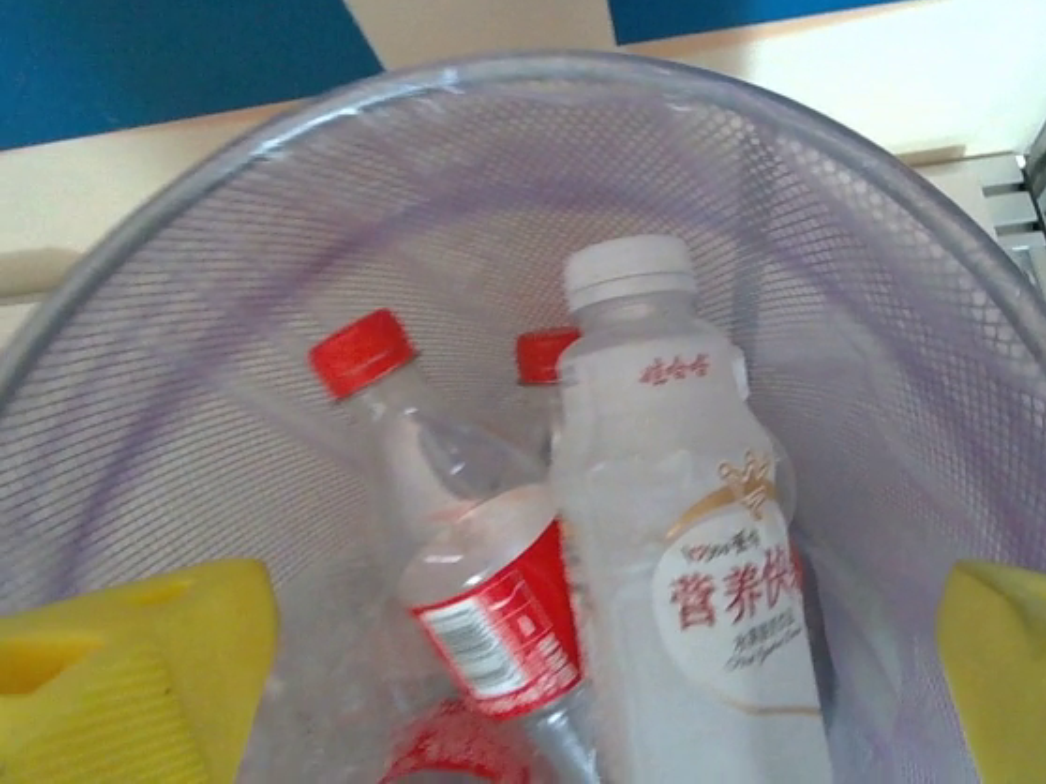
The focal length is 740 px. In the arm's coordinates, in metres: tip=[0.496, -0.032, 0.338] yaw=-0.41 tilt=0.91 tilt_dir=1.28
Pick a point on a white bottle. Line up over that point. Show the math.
White bottle: at (698, 661)
Where the gripper would land: (664, 634)
Error right in the image: about 0.008 m
Error up in the image: about -0.006 m
Image right, in the arm's axes = (cos(yaw), sin(yaw)) = (cos(-0.41), sin(-0.41)) = (0.917, -0.399)
Image up, in the arm's axes = (-sin(yaw), cos(yaw)) = (0.399, 0.917)
Move = error right * image right + error up * image up = 0.008 * (0.917, -0.399) + (-0.006) * (0.399, 0.917) = (0.005, -0.009) m
Target = tip + move = (0.496, -0.032) + (0.005, -0.009) = (0.501, -0.041) m
Distance to move = sqrt(0.005^2 + (-0.009)^2) = 0.010 m
Lined up before moving (within 0.02 m)? 0.010 < 0.02, so yes
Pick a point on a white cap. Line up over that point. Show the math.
White cap: at (651, 263)
Where the gripper would land: (664, 634)
Error right in the image: about 0.000 m
Error up in the image: about 0.100 m
Image right, in the arm's axes = (cos(yaw), sin(yaw)) = (cos(-0.41), sin(-0.41)) = (0.917, -0.399)
Image up, in the arm's axes = (-sin(yaw), cos(yaw)) = (0.399, 0.917)
Move = error right * image right + error up * image up = 0.000 * (0.917, -0.399) + 0.100 * (0.399, 0.917) = (0.040, 0.092) m
Target = tip + move = (0.496, -0.032) + (0.040, 0.092) = (0.536, 0.060) m
Distance to move = sqrt(0.040^2 + 0.092^2) = 0.100 m
Lined up before moving (within 0.02 m)? 0.100 >= 0.02, so no
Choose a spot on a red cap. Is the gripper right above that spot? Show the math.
Red cap: at (368, 347)
Where the gripper would land: (664, 634)
Error right in the image: about -0.086 m
Error up in the image: about 0.079 m
Image right, in the arm's axes = (cos(yaw), sin(yaw)) = (cos(-0.41), sin(-0.41)) = (0.917, -0.399)
Image up, in the arm's axes = (-sin(yaw), cos(yaw)) = (0.399, 0.917)
Move = error right * image right + error up * image up = -0.086 * (0.917, -0.399) + 0.079 * (0.399, 0.917) = (-0.047, 0.107) m
Target = tip + move = (0.496, -0.032) + (-0.047, 0.107) = (0.449, 0.075) m
Distance to move = sqrt((-0.047)^2 + 0.107^2) = 0.117 m
Lined up (within 0.02 m)? 0.117 >= 0.02, so no
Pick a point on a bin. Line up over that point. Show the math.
Bin: at (173, 436)
Where the gripper would land: (664, 634)
Error right in the image: about -0.141 m
Error up in the image: about 0.052 m
Image right, in the arm's axes = (cos(yaw), sin(yaw)) = (cos(-0.41), sin(-0.41)) = (0.917, -0.399)
Image up, in the arm's axes = (-sin(yaw), cos(yaw)) = (0.399, 0.917)
Move = error right * image right + error up * image up = -0.141 * (0.917, -0.399) + 0.052 * (0.399, 0.917) = (-0.109, 0.104) m
Target = tip + move = (0.496, -0.032) + (-0.109, 0.104) = (0.387, 0.072) m
Distance to move = sqrt((-0.109)^2 + 0.104^2) = 0.151 m
Lined up before moving (within 0.02 m)? 0.151 >= 0.02, so no
